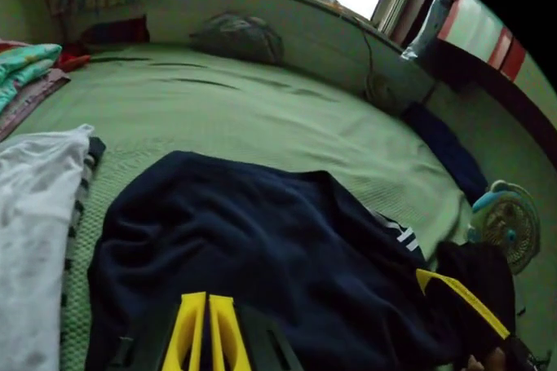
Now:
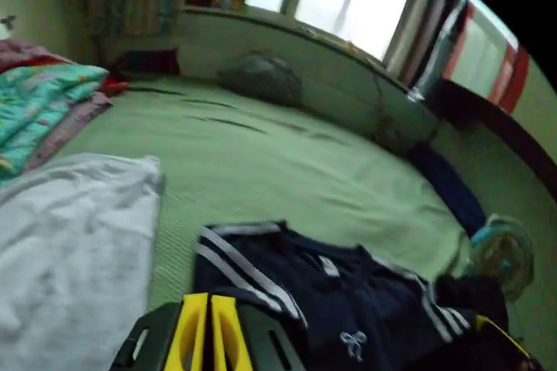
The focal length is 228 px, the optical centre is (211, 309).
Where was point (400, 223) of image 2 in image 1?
[398, 184]
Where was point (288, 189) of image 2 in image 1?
[258, 145]
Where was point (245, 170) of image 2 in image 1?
[207, 127]
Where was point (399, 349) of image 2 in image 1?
[396, 336]
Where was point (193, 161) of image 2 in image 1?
[145, 124]
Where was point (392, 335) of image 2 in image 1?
[388, 319]
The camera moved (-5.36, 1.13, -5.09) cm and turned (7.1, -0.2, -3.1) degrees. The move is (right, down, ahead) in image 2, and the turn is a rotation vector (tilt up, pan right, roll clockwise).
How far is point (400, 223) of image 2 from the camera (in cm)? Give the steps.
In image 1: (398, 184)
Lens distortion: too large to triangulate
Estimated depth ~ 39.9 cm
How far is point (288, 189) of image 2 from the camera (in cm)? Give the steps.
In image 1: (258, 145)
Lens distortion: too large to triangulate
Estimated depth ~ 36.1 cm
